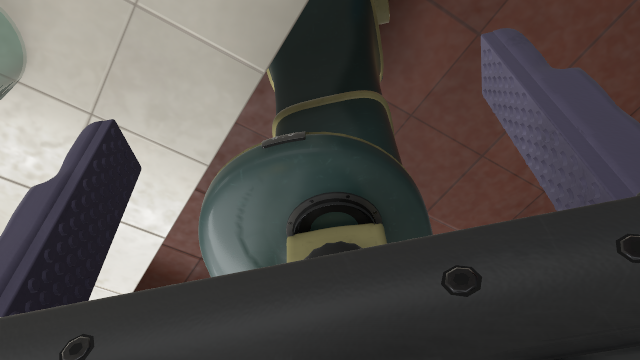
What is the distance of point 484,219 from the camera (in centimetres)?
228.0

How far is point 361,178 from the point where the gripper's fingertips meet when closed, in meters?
0.517

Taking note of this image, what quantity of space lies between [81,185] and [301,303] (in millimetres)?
88

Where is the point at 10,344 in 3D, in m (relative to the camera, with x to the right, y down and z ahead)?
(-0.043, 0.023, 0.068)

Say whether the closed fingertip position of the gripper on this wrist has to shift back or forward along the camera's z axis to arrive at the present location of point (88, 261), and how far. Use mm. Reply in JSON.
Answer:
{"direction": "back", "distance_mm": 29}

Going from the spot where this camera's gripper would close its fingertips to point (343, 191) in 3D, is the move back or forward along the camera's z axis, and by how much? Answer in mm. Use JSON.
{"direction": "forward", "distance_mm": 522}

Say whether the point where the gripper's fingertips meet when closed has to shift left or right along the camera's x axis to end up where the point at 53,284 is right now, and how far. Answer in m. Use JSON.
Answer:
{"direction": "left", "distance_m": 0.052}

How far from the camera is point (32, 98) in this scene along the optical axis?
0.828 meters

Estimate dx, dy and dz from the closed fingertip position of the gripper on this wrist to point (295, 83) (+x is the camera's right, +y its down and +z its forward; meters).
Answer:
(-0.054, -0.216, 1.069)

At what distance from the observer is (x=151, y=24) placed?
2.494 feet

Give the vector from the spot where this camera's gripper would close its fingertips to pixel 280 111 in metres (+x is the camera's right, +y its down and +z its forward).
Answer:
(-0.085, -0.137, 0.996)

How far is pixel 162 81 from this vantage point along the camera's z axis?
819 mm

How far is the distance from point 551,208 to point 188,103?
1.927 m

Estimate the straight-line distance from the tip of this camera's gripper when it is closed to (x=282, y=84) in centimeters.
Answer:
111.9

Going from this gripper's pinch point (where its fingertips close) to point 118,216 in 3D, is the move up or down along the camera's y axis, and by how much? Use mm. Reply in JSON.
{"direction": "down", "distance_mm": 33}

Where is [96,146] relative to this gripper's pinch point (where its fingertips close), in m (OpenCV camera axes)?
(-0.056, 0.013, -0.013)

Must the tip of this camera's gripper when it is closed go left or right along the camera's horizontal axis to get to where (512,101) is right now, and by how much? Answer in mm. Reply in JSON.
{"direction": "right", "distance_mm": 54}

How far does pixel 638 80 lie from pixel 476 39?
0.679 m

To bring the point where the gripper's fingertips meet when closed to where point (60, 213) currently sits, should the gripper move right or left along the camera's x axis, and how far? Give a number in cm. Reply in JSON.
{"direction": "left", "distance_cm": 5.4}

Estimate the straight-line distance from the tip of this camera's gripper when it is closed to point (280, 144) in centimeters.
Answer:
50.7
